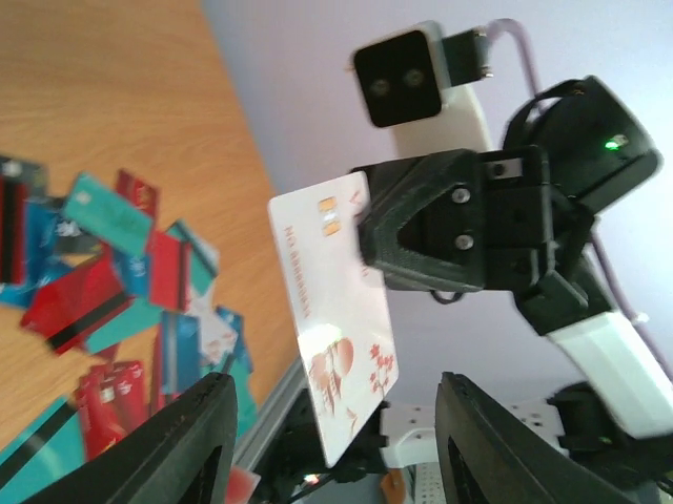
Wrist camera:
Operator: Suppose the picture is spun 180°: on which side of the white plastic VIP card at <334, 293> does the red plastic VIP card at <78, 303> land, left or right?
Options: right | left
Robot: right
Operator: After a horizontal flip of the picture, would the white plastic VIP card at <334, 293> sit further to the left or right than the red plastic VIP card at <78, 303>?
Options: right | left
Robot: left
